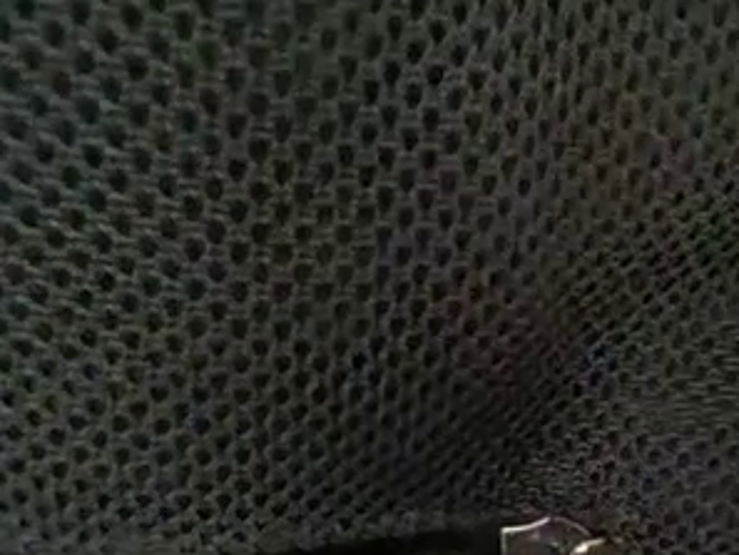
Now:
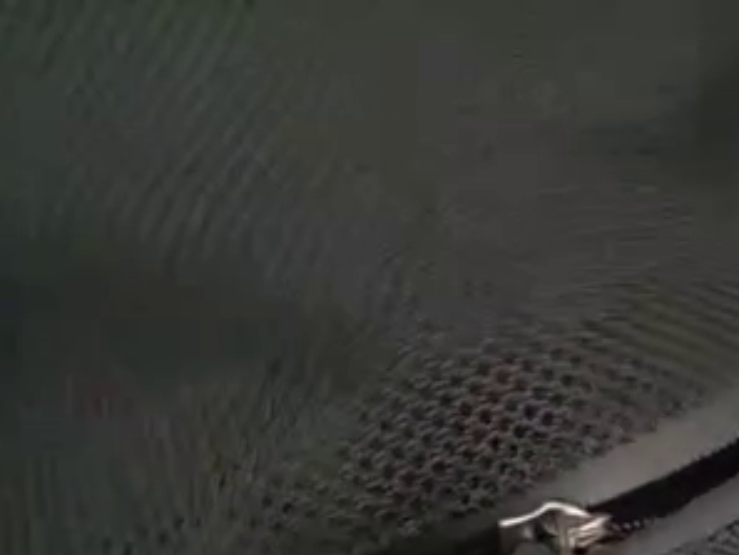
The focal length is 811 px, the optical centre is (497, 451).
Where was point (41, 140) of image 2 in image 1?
out of view
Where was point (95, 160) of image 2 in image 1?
out of view
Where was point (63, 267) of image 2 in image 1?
out of view
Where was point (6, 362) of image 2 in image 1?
out of view
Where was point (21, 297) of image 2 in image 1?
out of view
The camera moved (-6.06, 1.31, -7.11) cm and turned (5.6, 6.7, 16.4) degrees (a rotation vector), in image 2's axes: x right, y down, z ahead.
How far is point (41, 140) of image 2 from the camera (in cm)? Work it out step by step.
Match in image 1: out of view, so can't triangulate
Depth by eye ≈ 12.7 cm
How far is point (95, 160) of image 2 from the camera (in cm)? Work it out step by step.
Match in image 1: out of view, so can't triangulate
Depth by eye ≈ 12.9 cm
